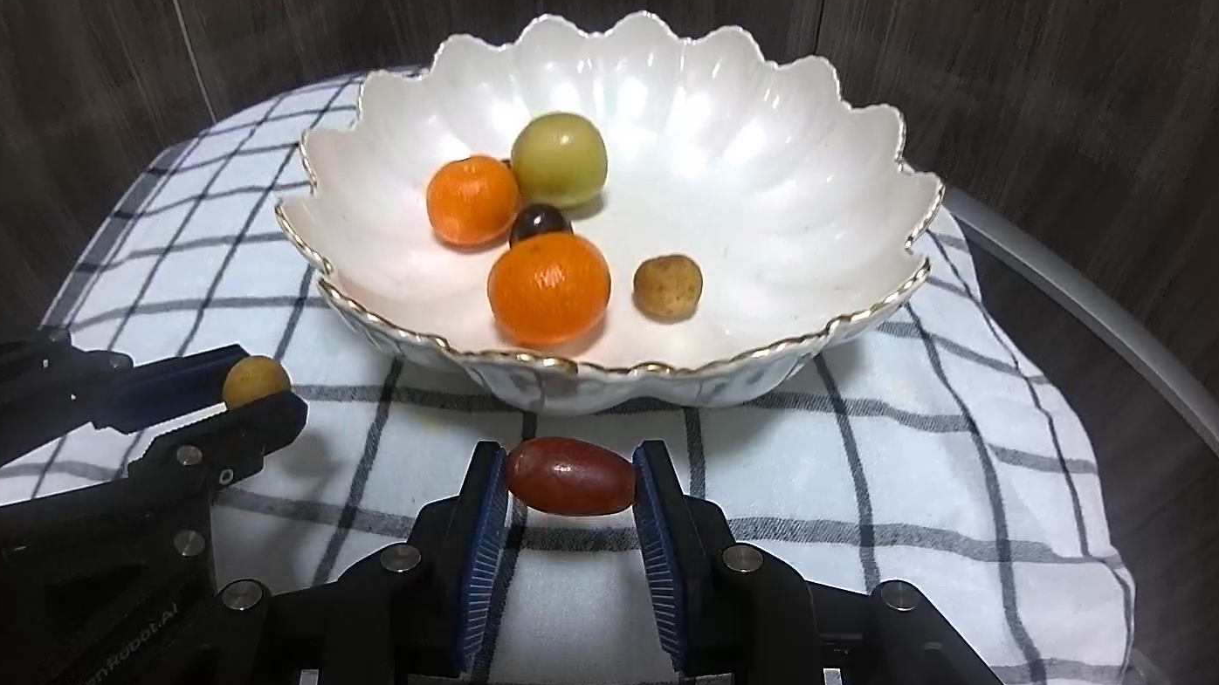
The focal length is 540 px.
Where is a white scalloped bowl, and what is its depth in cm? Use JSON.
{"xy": [743, 165], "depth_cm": 28.9}
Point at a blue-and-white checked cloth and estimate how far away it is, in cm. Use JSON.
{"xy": [922, 456], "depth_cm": 16.9}
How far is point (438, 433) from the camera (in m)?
0.196
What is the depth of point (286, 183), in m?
0.318
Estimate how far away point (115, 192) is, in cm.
39.3
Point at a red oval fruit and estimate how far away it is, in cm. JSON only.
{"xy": [559, 476], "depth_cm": 11.4}
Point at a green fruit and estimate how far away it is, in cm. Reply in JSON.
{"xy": [559, 153], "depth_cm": 24.1}
